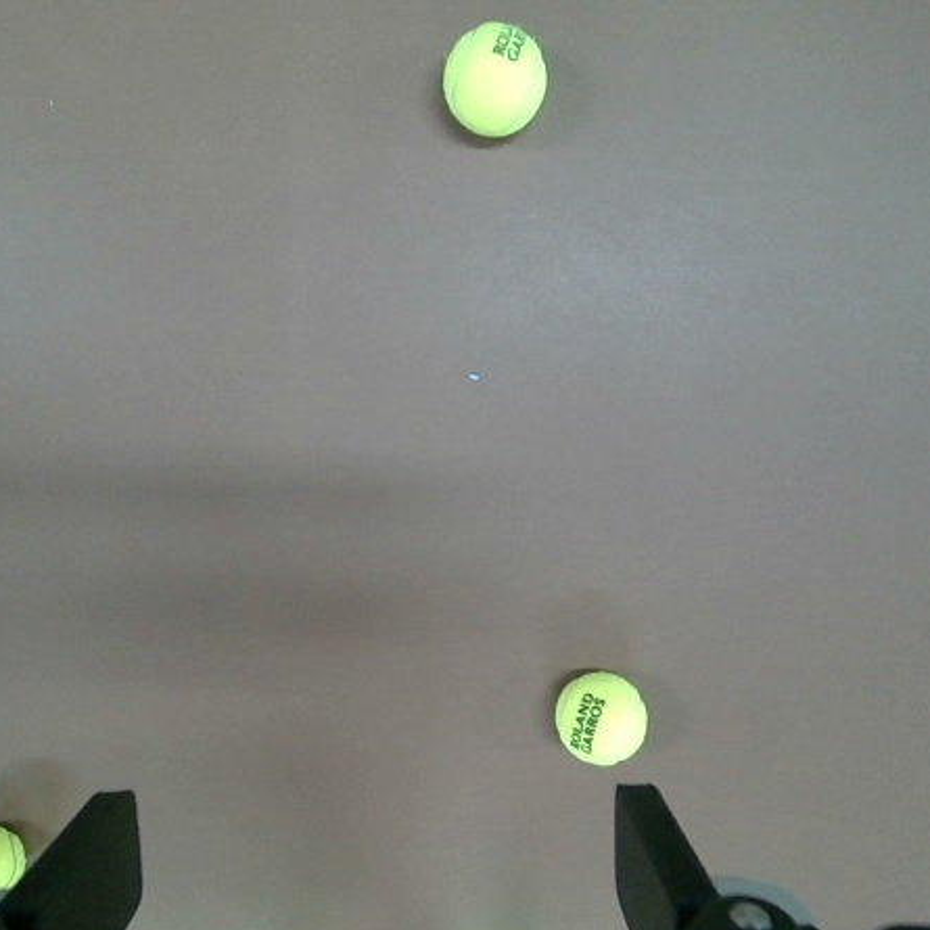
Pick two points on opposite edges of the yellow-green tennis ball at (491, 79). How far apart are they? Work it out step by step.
True span ≈ 6.7 cm
Opposite edges: (444, 79), (546, 79)
Span in the image = 546 − 444 = 102 px
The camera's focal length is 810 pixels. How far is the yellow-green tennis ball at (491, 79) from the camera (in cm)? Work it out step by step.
Depth = focal length × true span ÷ span in the image = 810 × 6.7 ÷ 102 = 53.2 cm
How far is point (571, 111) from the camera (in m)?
0.572
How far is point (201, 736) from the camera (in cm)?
66.9
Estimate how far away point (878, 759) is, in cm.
65.2
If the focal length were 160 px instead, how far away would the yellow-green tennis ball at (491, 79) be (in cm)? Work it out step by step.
Depth = focal length × true span ÷ span in the image = 160 × 6.7 ÷ 102 = 10.5 cm
